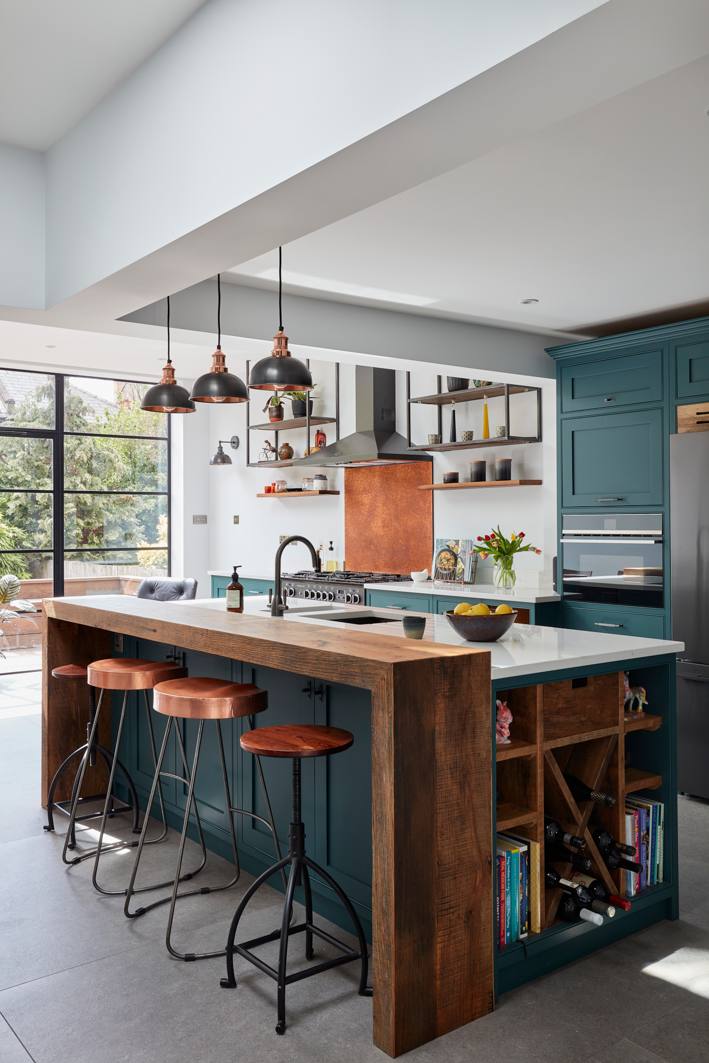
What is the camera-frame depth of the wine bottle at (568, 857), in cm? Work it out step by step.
Edges: (544, 850), (591, 863)
Real span across the line of sight ≈ 15.2 cm
Apparent span = √((591 - 544)² + (863 - 850)²) = 49 px
Focal length ≈ 800 px
Depth = focal length × real span / apparent span = 800 × 15.2 / 49 = 248.2 cm
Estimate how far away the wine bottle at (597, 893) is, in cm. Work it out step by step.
Edges: (572, 873), (627, 911)
Real span across the line of sight ≈ 20.9 cm
Apparent span = √((627 - 572)² + (911 - 873)²) = 67 px
Depth = focal length × real span / apparent span = 800 × 20.9 / 67 = 249.6 cm
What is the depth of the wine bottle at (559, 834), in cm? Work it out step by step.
Edges: (544, 819), (585, 847)
Real span across the line of sight ≈ 15.4 cm
Apparent span = √((585 - 544)² + (847 - 819)²) = 50 px
Depth = focal length × real span / apparent span = 800 × 15.4 / 50 = 246.4 cm
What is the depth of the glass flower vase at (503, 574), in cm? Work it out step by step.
Edges: (505, 557), (505, 592)
Real span across the line of sight ≈ 24.0 cm
Apparent span = 592 - 557 = 35 px
Depth = focal length × real span / apparent span = 800 × 24.0 / 35 = 548.6 cm
